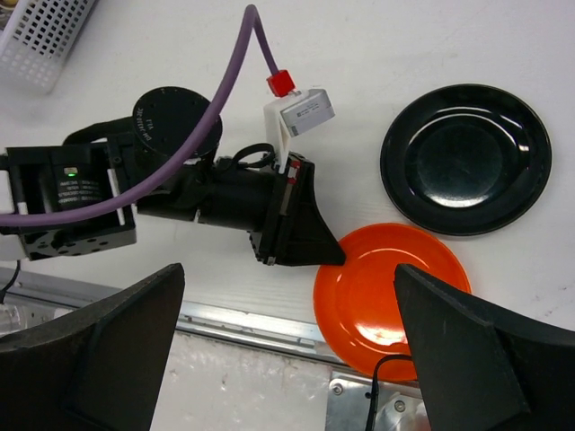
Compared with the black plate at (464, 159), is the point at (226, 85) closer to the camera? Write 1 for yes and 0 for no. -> 1
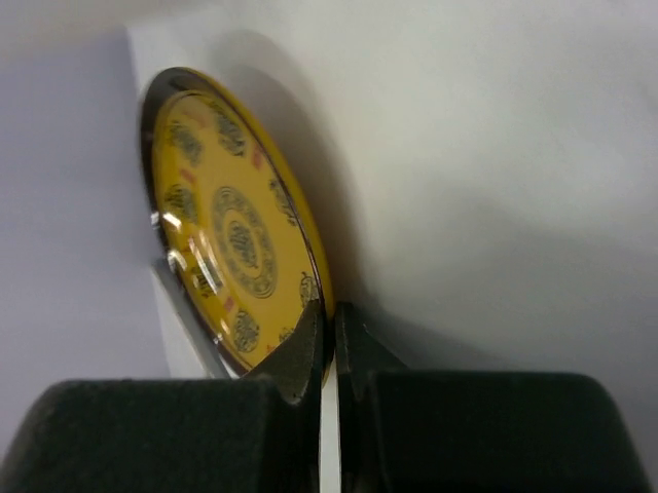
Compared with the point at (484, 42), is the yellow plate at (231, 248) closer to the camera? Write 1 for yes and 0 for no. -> 0
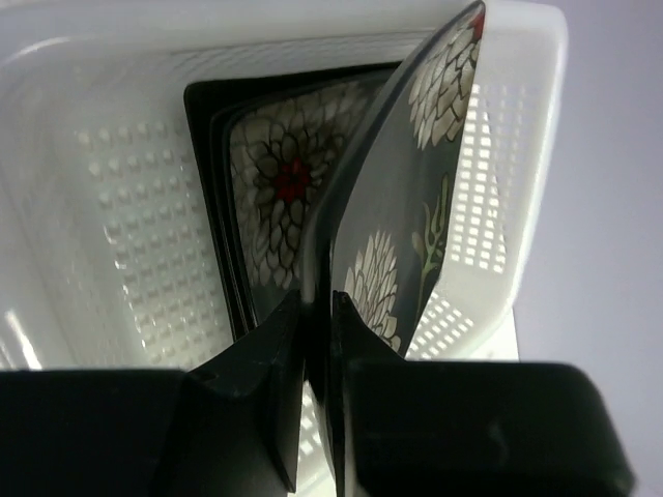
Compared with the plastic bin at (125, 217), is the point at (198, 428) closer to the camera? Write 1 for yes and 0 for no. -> 1
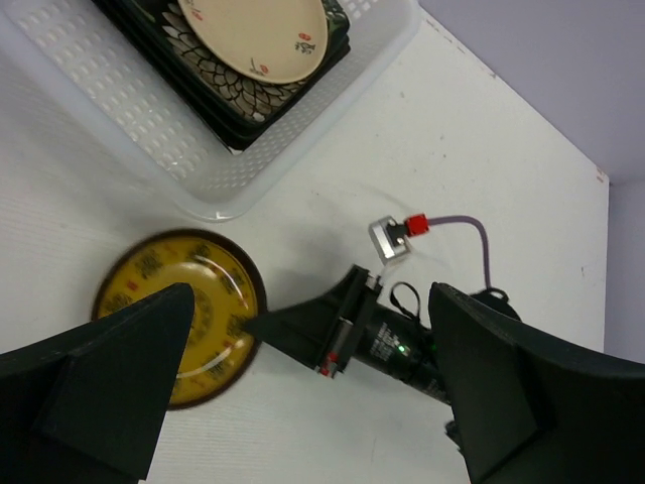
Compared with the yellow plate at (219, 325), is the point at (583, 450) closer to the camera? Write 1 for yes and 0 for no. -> 1
